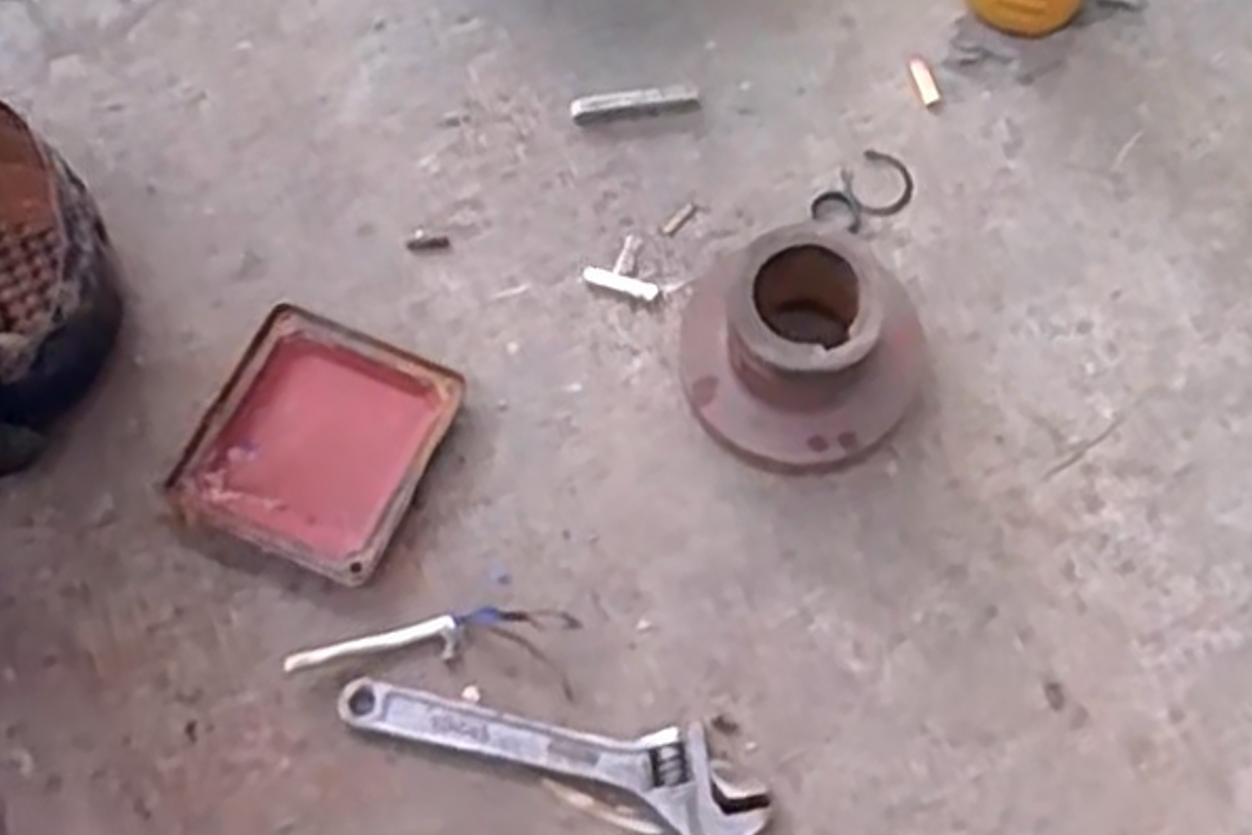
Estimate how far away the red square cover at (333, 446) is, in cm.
65.8
